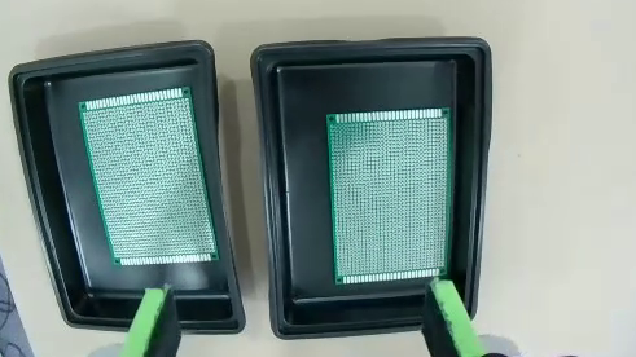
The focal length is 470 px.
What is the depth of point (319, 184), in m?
0.302
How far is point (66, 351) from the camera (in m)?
0.340
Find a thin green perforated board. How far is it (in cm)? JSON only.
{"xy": [391, 171], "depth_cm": 30.0}
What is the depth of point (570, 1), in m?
0.274
